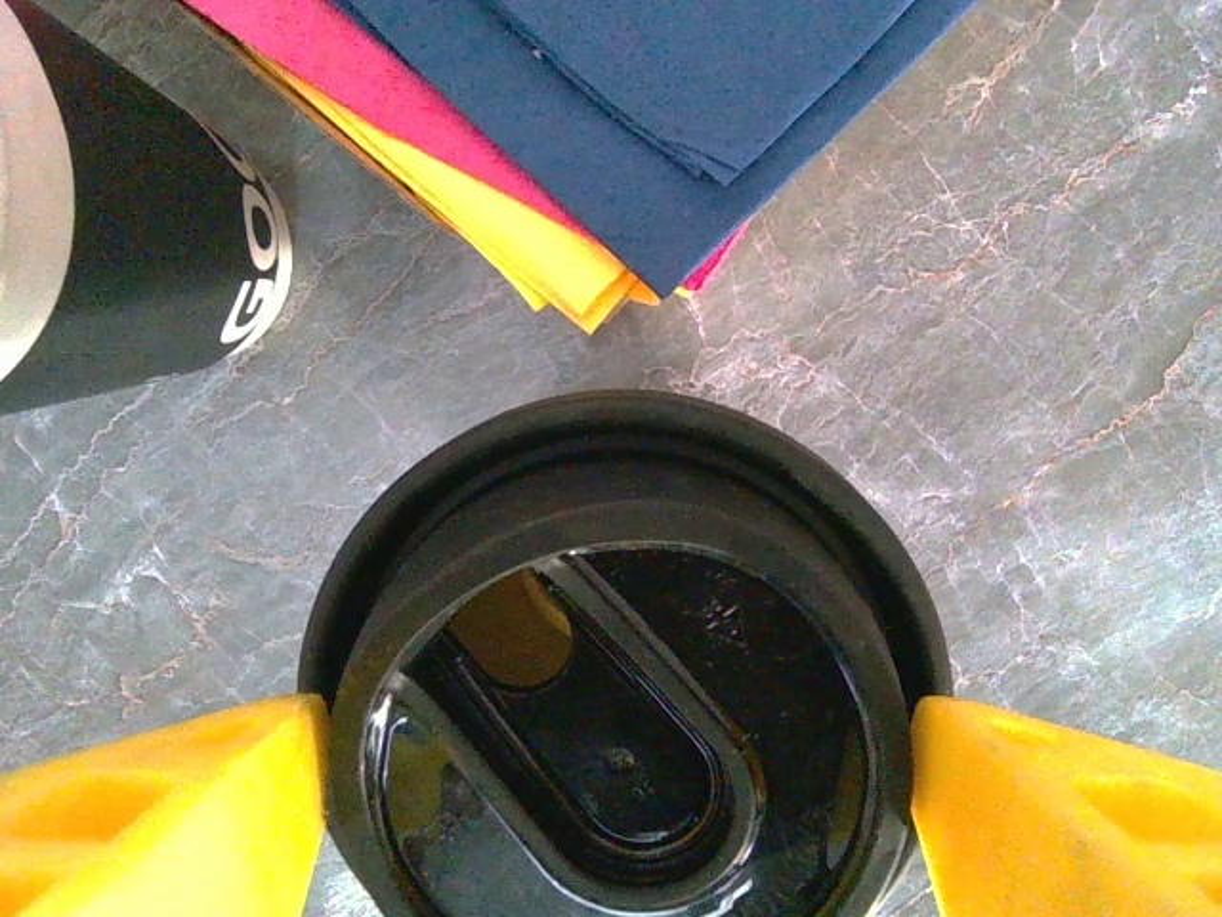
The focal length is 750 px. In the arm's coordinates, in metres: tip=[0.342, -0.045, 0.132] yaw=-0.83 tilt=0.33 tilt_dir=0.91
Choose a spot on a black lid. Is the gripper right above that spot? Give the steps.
Black lid: pixel (611, 650)
Where the gripper would land: (622, 730)
Error right in the image ≈ -0.001 m
Error up in the image ≈ 0.011 m
Image right, in the arm's axes = (cos(yaw), sin(yaw)) = (cos(-0.83), sin(-0.83)) = (0.675, -0.738)
Image up, in the arm's axes = (-sin(yaw), cos(yaw)) = (0.738, 0.675)
Move = error right · image right + error up · image up = -0.001 · (0.675, -0.738) + 0.011 · (0.738, 0.675) = (0.007, 0.008) m
Target = tip + move = (0.342, -0.045) + (0.007, 0.008) = (0.349, -0.037) m
Length of the move = √(0.007² + 0.008²) = 0.011 m
Lined up (within 0.02 m)? 0.011 < 0.02, so yes
